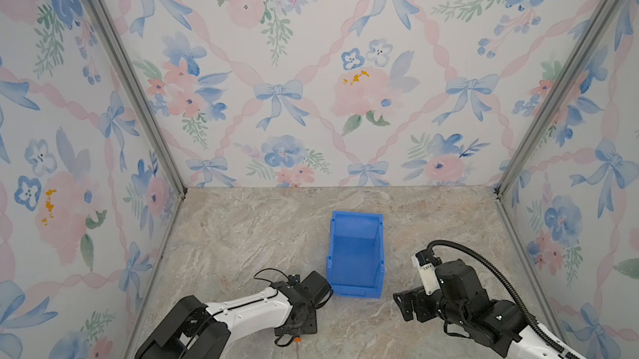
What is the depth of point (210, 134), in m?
1.08
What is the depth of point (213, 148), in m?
1.12
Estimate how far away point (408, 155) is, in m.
1.15
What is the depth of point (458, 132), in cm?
107.4
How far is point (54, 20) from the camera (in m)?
0.68
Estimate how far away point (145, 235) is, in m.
1.05
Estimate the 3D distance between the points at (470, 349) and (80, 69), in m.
1.16
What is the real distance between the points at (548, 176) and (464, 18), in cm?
53.2
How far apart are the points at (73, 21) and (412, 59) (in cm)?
80.7
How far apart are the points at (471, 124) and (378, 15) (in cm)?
44.6
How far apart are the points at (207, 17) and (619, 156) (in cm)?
103.3
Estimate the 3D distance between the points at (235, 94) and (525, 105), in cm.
85.6
